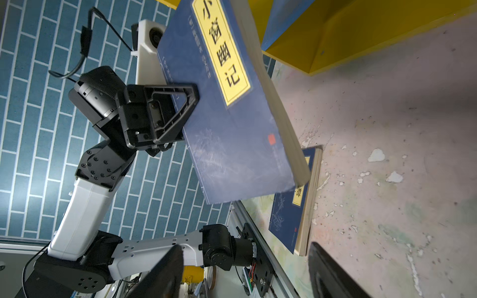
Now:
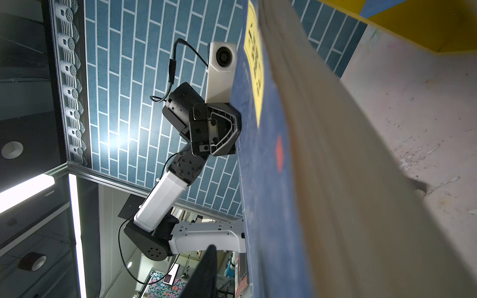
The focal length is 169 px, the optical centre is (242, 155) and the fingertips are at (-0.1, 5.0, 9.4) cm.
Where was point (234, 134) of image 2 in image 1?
[190, 106]
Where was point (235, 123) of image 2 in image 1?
[191, 93]
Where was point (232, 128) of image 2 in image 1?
[186, 101]
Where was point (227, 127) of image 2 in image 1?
[172, 109]
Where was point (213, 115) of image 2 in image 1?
[156, 95]
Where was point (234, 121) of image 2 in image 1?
[189, 91]
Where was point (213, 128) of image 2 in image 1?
[155, 111]
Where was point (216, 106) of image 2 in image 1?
[157, 85]
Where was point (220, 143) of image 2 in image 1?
[170, 123]
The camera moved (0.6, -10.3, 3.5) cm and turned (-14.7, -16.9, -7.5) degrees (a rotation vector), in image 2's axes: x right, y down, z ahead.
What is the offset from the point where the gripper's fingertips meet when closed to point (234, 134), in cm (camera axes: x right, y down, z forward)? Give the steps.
Same point in image 1: (190, 106)
Lens distortion: small
With the camera's turn undone = (190, 106) rotated by (14.7, 16.9, 7.5) degrees = (249, 53)
Shift in y = 53 - 134 = -81 px
Pixels from centre = 53 - 155 = -102 px
Depth = (focal length · move down - pixels from centre · move ahead) / shift = (169 · (-10.3) - (-102) · 3.5) / (-81) = (-1740.7 - (-357)) / (-81) = -1383.7 / (-81) = 17.1 cm
Right of the camera = (x - centre x) · depth / focal length = (234 - 242) · 17.1 / 169 = -0.8 cm
Down from the camera = (y - centre y) · depth / focal length = (134 - 155) · 17.1 / 169 = -2.1 cm
From the fingertips = (right, down, depth) - fingertips = (-0.8, -2.1, 17.1) - (-0.1, 5.0, 9.4) = (-0.7, -7.1, 7.7) cm
Is that point where the fingertips would close? no
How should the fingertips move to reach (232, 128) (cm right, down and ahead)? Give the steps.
Same point in image 1: (186, 101)
Lens distortion: small
With the camera's turn undone = (186, 101) rotated by (14.7, 16.9, 7.5) degrees = (245, 47)
Shift in y = 47 - 128 = -81 px
Pixels from centre = 47 - 155 = -108 px
Depth = (focal length · move down - pixels from centre · move ahead) / shift = (169 · (-10.3) - (-108) · 3.5) / (-81) = (-1740.7 - (-378)) / (-81) = -1362.7 / (-81) = 16.8 cm
Right of the camera = (x - centre x) · depth / focal length = (232 - 242) · 16.8 / 169 = -1.0 cm
Down from the camera = (y - centre y) · depth / focal length = (128 - 155) · 16.8 / 169 = -2.7 cm
From the fingertips = (right, down, depth) - fingertips = (-1.0, -2.7, 16.8) - (-0.1, 5.0, 9.4) = (-0.9, -7.7, 7.4) cm
Is that point where the fingertips would close? no
